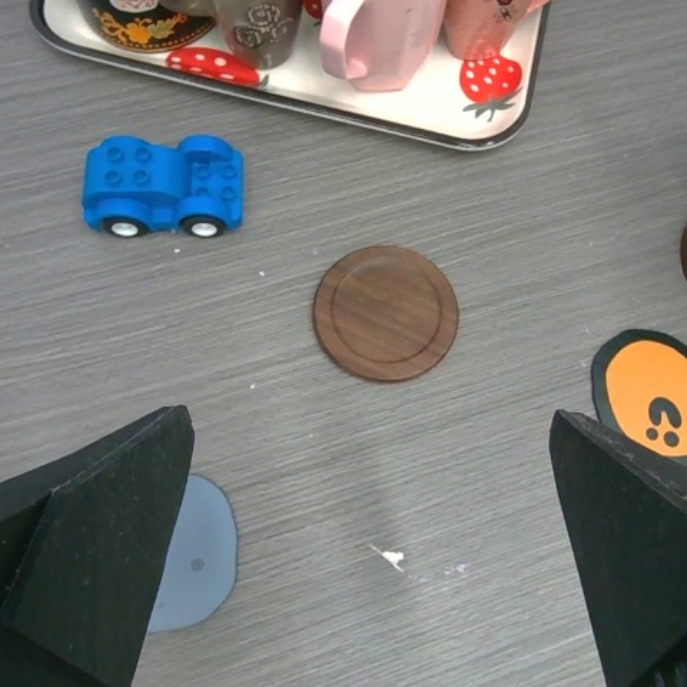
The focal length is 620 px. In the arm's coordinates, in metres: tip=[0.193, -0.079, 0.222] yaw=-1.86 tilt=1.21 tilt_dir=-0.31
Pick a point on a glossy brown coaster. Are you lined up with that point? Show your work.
Glossy brown coaster: pixel (387, 314)
Going straight down, the gripper lands at: (348, 503)
Gap right in the image ≈ 0.023 m
Gap up in the image ≈ 0.113 m
Image right, in the arm's axes = (cos(yaw), sin(yaw)) = (cos(-1.86), sin(-1.86)) = (-0.285, -0.958)
Image up, in the arm's axes = (-sin(yaw), cos(yaw)) = (0.958, -0.285)
Move = gap right * image right + gap up * image up = 0.023 * (-0.285, -0.958) + 0.113 * (0.958, -0.285) = (0.102, -0.054) m
Goal = tip + move = (0.193, -0.079) + (0.102, -0.054) = (0.295, -0.133) m
Distance to move = sqrt(0.102^2 + (-0.054)^2) = 0.115 m
Lined up (within 0.02 m)? 0.115 >= 0.02, so no
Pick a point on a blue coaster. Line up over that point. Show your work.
Blue coaster: pixel (201, 558)
Going straight down, the gripper lands at: (348, 503)
Gap right in the image ≈ -0.079 m
Gap up in the image ≈ -0.030 m
Image right, in the arm's axes = (cos(yaw), sin(yaw)) = (cos(-1.86), sin(-1.86)) = (-0.285, -0.958)
Image up, in the arm's axes = (-sin(yaw), cos(yaw)) = (0.958, -0.285)
Move = gap right * image right + gap up * image up = -0.079 * (-0.285, -0.958) + (-0.030) * (0.958, -0.285) = (-0.006, 0.084) m
Goal = tip + move = (0.193, -0.079) + (-0.006, 0.084) = (0.187, 0.005) m
Distance to move = sqrt((-0.006)^2 + 0.084^2) = 0.084 m
Already lined up (within 0.02 m)? 0.084 >= 0.02, so no
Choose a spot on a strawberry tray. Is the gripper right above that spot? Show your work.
Strawberry tray: pixel (458, 108)
Going straight down, the gripper lands at: (348, 503)
Gap right in the image ≈ 0.074 m
Gap up in the image ≈ 0.271 m
Image right, in the arm's axes = (cos(yaw), sin(yaw)) = (cos(-1.86), sin(-1.86)) = (-0.285, -0.958)
Image up, in the arm's axes = (-sin(yaw), cos(yaw)) = (0.958, -0.285)
Move = gap right * image right + gap up * image up = 0.074 * (-0.285, -0.958) + 0.271 * (0.958, -0.285) = (0.239, -0.148) m
Goal = tip + move = (0.193, -0.079) + (0.239, -0.148) = (0.432, -0.227) m
Distance to move = sqrt(0.239^2 + (-0.148)^2) = 0.281 m
Lined up (within 0.02 m)? 0.281 >= 0.02, so no
